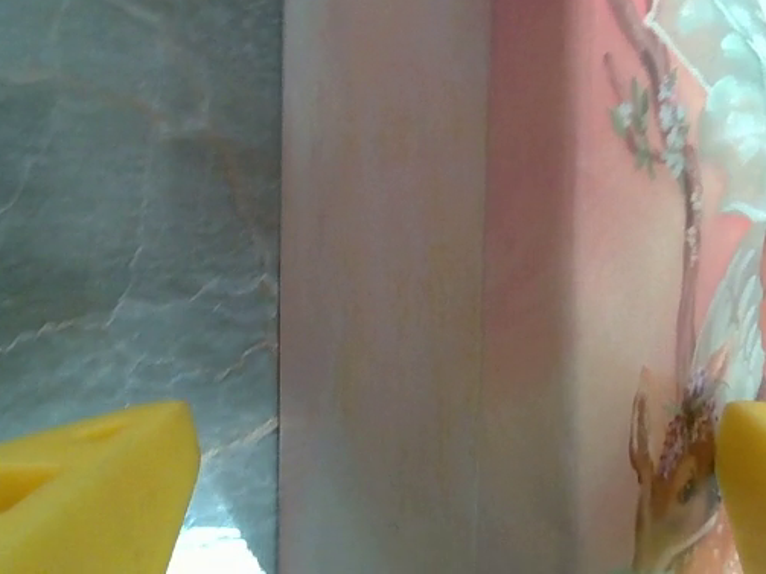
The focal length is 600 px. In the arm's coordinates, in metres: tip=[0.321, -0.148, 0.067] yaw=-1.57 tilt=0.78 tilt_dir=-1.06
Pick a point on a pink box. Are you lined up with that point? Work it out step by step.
Pink box: at (609, 116)
Going straight down, the gripper lands at: (452, 431)
Gap right in the image ≈ 0.001 m
Gap up in the image ≈ 0.047 m
Image right, in the arm's axes = (cos(yaw), sin(yaw)) = (cos(-1.57), sin(-1.57)) = (0.001, -1.000)
Image up, in the arm's axes = (-sin(yaw), cos(yaw)) = (1.000, 0.001)
Move = gap right × image right + gap up × image up = 0.001 × (0.001, -1.000) + 0.047 × (1.000, 0.001) = (0.047, -0.001) m
New position = tip + move = (0.321, -0.148) + (0.047, -0.001) = (0.368, -0.149) m
Length of the move = √(0.047² + (-0.001)²) = 0.047 m
Lined up (within 0.02 m)? 0.047 ≥ 0.02, so no
